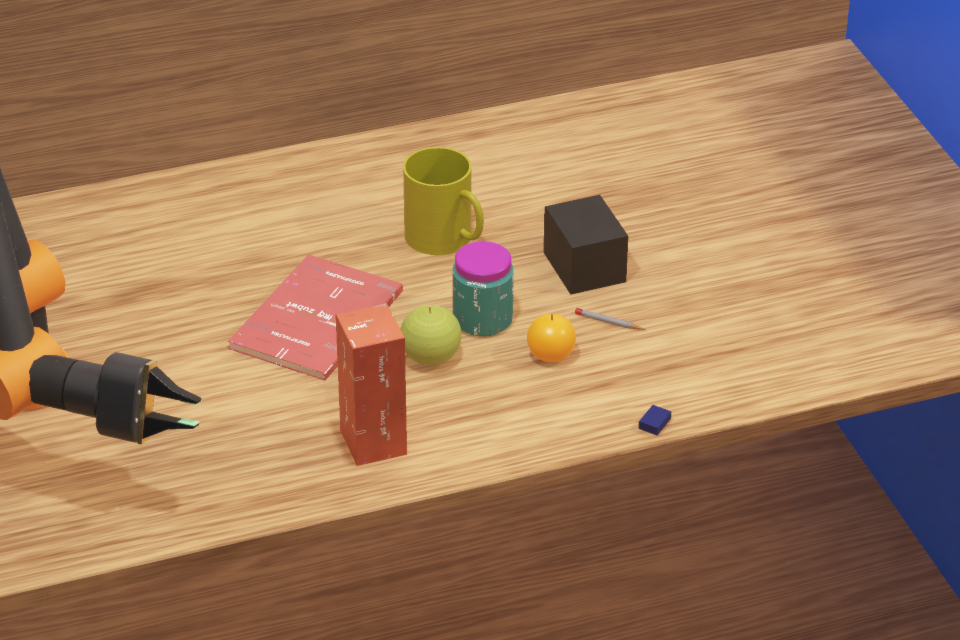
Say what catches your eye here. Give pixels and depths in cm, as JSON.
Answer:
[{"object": "pen", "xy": [607, 319], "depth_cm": 340.0}, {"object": "jar", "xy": [483, 288], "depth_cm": 332.7}]

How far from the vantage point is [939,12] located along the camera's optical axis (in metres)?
3.641

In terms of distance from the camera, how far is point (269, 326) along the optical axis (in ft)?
11.080

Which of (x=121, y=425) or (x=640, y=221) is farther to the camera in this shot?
(x=640, y=221)

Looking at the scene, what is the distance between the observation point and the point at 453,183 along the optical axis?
11.329ft

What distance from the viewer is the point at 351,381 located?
3.116 metres

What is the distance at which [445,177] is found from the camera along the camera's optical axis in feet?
11.630

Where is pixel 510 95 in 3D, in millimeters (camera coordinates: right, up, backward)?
(58, 429, -5050)

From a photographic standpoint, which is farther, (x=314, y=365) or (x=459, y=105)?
(x=459, y=105)

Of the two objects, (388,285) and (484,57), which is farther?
(484,57)

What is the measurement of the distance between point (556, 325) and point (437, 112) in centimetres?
174.9

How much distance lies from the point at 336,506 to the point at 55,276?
1.456 feet

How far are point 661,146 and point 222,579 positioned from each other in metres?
0.951

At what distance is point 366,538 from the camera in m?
4.078

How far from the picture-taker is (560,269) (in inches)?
136.50

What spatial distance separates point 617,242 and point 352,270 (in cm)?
35.0

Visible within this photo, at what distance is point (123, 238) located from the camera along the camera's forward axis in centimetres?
354.6

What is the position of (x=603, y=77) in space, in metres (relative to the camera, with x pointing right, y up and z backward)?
(0.238, 0.468, -5.100)
